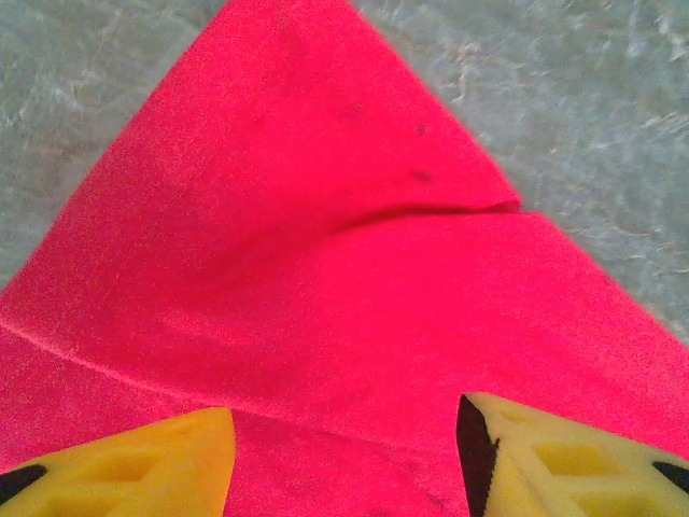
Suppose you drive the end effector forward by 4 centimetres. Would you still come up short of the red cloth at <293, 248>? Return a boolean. true
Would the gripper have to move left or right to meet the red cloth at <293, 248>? left
